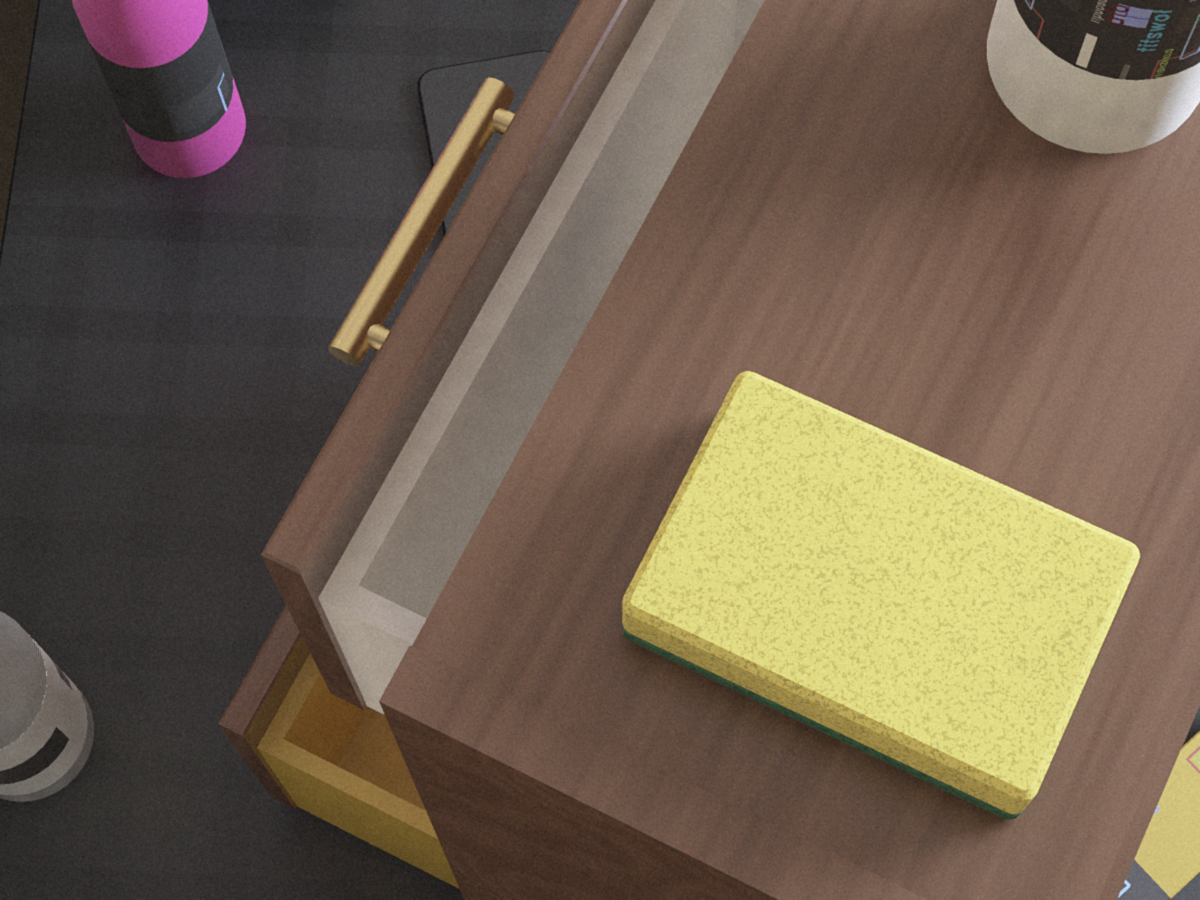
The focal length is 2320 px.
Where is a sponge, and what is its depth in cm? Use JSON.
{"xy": [879, 594], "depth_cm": 55.2}
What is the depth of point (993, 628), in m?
0.549
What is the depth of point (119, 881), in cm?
108.2
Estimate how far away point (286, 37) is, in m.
1.234
